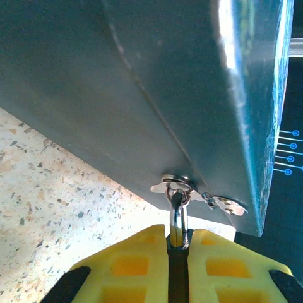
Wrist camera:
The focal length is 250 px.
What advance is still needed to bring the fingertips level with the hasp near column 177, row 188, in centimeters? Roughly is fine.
Looks like 1cm.
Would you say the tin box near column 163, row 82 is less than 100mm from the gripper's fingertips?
Yes
